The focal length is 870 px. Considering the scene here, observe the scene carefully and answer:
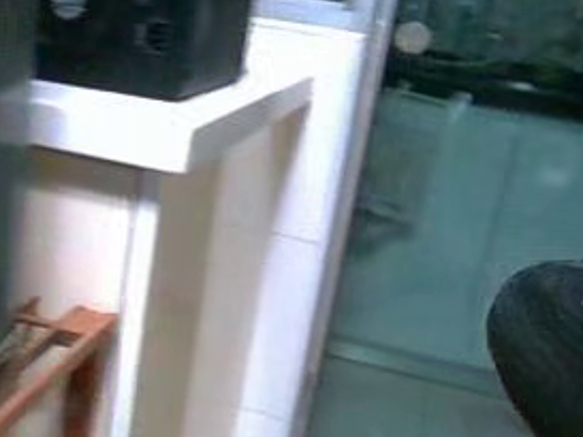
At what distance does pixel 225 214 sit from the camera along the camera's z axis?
0.821m

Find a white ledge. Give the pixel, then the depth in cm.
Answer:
(148, 120), 62.3 cm

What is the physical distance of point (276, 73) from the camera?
967mm

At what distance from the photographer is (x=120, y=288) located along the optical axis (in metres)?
0.662

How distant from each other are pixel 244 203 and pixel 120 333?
0.880 feet

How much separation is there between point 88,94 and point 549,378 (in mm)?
630

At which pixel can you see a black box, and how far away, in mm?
(139, 5), 673 mm

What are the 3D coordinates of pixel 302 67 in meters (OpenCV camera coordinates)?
(0.010, -0.178, 1.012)

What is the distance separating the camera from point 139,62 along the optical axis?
27.00 inches

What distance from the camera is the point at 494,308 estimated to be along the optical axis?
4.18 inches

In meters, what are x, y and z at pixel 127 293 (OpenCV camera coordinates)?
(-0.128, 0.057, 0.660)

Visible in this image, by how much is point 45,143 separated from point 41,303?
0.134 m

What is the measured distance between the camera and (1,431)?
0.492 metres

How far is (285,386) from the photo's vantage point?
3.579 ft

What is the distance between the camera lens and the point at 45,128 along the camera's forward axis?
2.013 feet
